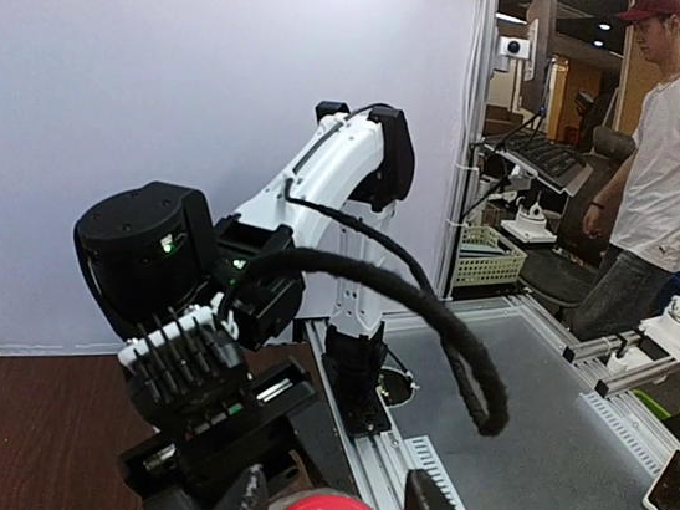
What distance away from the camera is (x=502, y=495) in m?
0.479

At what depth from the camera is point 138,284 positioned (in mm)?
183

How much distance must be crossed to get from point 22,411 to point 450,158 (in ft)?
2.921

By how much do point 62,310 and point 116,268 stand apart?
2.256 ft

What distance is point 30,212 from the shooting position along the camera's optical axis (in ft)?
1.988

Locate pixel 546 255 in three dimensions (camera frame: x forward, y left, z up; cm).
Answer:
(197.8, -106.1, 0.4)

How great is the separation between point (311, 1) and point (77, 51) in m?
0.384

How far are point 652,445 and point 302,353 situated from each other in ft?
2.188

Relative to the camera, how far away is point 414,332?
83.5cm

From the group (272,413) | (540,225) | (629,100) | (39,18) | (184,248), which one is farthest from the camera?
(629,100)

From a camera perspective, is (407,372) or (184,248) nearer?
(184,248)

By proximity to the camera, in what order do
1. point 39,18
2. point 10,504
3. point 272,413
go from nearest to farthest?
point 272,413
point 10,504
point 39,18

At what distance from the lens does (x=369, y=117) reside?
0.406m

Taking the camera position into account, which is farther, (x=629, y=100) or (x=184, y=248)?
(x=629, y=100)

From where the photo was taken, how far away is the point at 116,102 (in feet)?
1.901

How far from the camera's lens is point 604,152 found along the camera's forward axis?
1.767m

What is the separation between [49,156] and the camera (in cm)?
57.9

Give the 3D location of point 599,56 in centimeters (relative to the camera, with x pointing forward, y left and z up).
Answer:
(363.5, -283.6, 218.7)

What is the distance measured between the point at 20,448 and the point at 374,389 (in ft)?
1.900

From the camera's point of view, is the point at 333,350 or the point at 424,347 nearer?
the point at 333,350

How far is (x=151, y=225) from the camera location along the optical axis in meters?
0.179

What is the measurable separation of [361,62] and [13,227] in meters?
0.688

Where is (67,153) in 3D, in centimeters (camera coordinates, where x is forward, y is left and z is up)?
(58.9, 45.6, 17.5)
